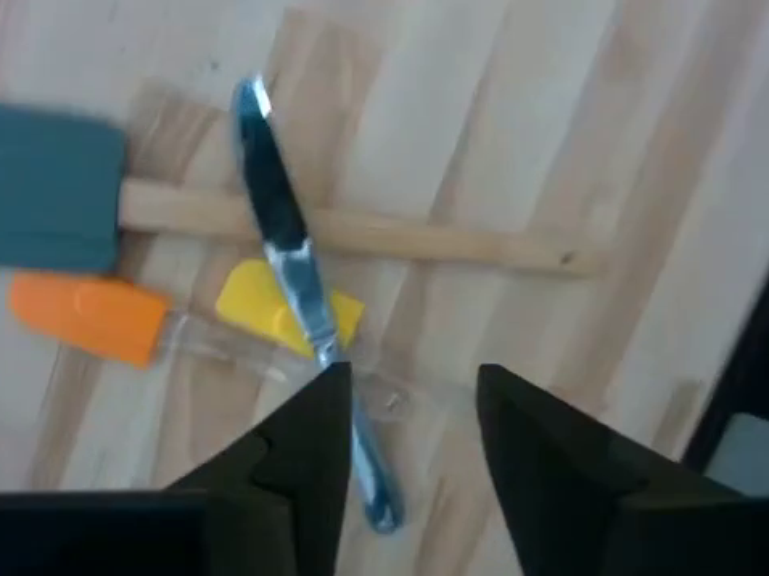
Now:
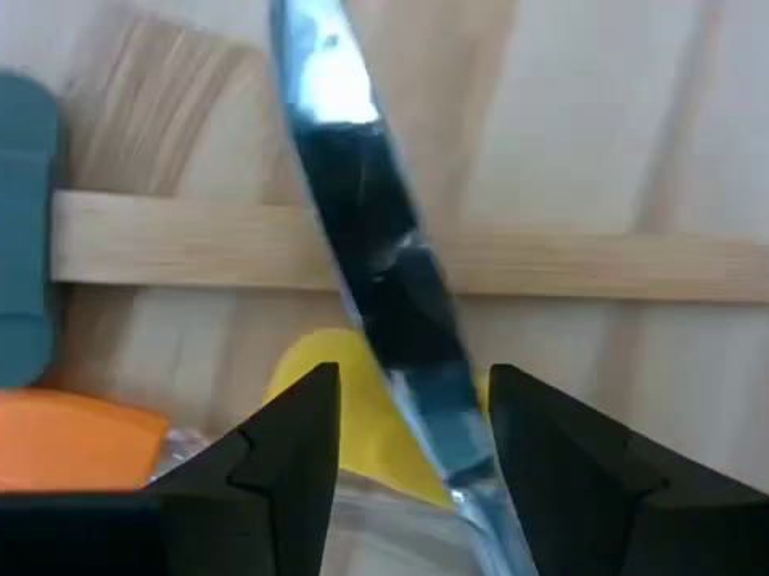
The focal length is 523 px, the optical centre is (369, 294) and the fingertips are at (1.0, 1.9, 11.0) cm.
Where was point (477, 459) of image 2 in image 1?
[325, 327]
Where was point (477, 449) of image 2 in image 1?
[325, 322]
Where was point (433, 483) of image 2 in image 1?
[303, 341]
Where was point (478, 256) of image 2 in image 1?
[340, 229]
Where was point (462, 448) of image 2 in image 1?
[318, 319]
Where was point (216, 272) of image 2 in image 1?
[198, 227]
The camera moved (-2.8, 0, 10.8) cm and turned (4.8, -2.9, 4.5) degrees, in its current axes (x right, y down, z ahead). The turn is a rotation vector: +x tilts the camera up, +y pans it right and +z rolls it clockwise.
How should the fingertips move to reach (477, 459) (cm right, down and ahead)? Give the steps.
Match in image 1: (325, 327)
Lens distortion: small
Without the rotation = (325, 327) rotated by (-4.8, 2.9, -4.5) degrees = (356, 373)
Disparity in x = 356 - 477 = -121 px
Pixels from centre = 356 - 369 = -13 px
Depth = (focal length · move right - pixels from centre · move ahead) / disparity = (523 · (-2.8) - (-13) · 10.8) / (-121) = (-1464.4 - (-140.4)) / (-121) = -1324 / (-121) = 10.9 cm
Right of the camera = (x - centre x) · depth / focal length = (477 - 369) · 10.9 / 523 = 2.3 cm
Down from the camera = (y - centre y) · depth / focal length = (459 - 294) · 10.9 / 523 = 3.4 cm
From the fingertips = (right, down, depth) - fingertips = (2.3, 3.4, 10.9) - (1.0, 1.9, 11.0) = (1.3, 1.5, -0.1) cm
Between the fingers? maybe
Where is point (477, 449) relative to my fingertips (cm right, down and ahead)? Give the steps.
Match in image 1: (325, 322)
Lens distortion: small
Without the rotation = (325, 322) rotated by (-4.8, 2.9, -4.5) degrees = (355, 368)
Disparity in x = 355 - 477 = -122 px
Pixels from centre = 355 - 369 = -14 px
Depth = (focal length · move right - pixels from centre · move ahead) / disparity = (523 · (-2.8) - (-14) · 10.8) / (-122) = (-1464.4 - (-151.2)) / (-122) = -1313.2 / (-122) = 10.8 cm
Right of the camera = (x - centre x) · depth / focal length = (477 - 369) · 10.8 / 523 = 2.2 cm
Down from the camera = (y - centre y) · depth / focal length = (449 - 294) · 10.8 / 523 = 3.2 cm
From the fingertips = (right, down, depth) - fingertips = (2.2, 3.2, 10.8) - (1.0, 1.9, 11.0) = (1.2, 1.3, -0.2) cm
Between the fingers? maybe
